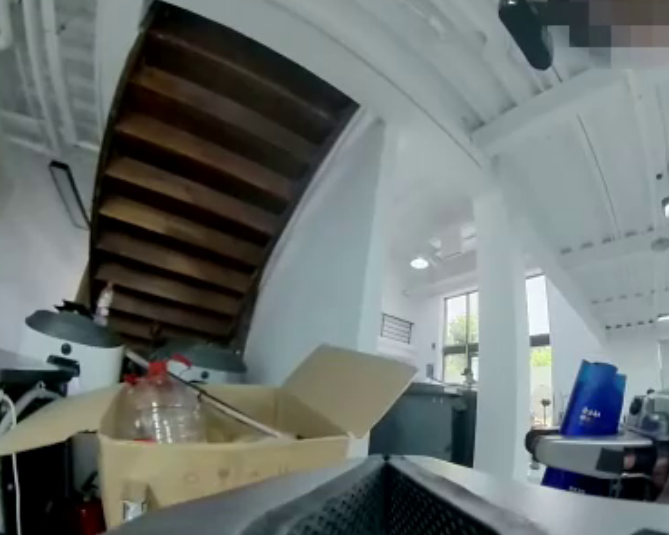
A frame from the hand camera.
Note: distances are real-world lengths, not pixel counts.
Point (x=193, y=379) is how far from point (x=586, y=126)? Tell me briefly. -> Point (x=586, y=126) and point (x=193, y=379) sit about 2.82 m from each other.
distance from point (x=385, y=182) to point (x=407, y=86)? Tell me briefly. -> The straight-line distance between point (x=385, y=182) and point (x=407, y=86) is 0.56 m.
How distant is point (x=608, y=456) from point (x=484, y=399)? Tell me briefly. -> From point (x=484, y=399) to point (x=608, y=456) it is 1.38 m.
